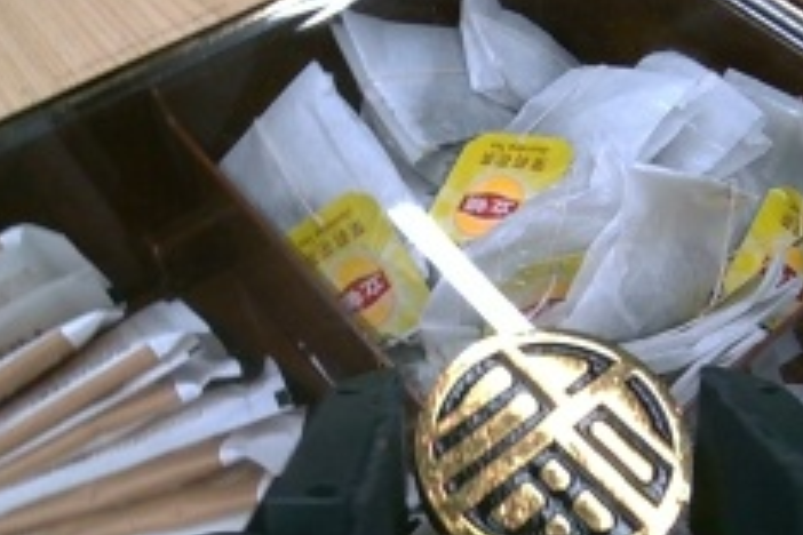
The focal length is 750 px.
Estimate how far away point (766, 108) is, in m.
0.172
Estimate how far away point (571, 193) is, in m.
0.145
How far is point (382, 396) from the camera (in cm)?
9.5
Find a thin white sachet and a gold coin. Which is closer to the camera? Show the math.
Thin white sachet: at (519, 60), depth ≈ 19.0 cm
Gold coin: at (554, 450), depth ≈ 8.8 cm
Compare the depths: 8.8 < 19.0
Answer: gold coin
